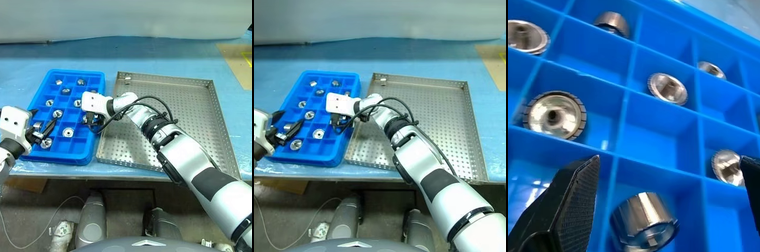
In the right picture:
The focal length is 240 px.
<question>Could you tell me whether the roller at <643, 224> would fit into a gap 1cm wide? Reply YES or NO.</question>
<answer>NO</answer>
